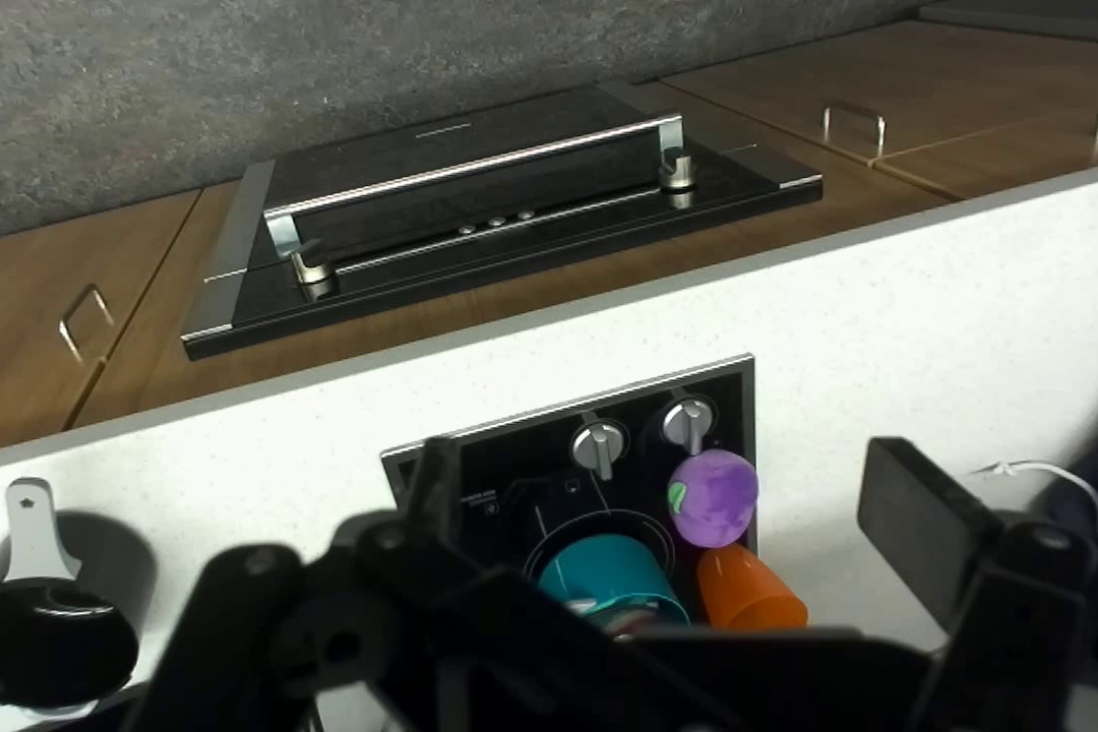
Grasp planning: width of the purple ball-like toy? It's about 2.6 inches across.
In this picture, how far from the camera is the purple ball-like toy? It's roughly 22.2 inches from the lens.
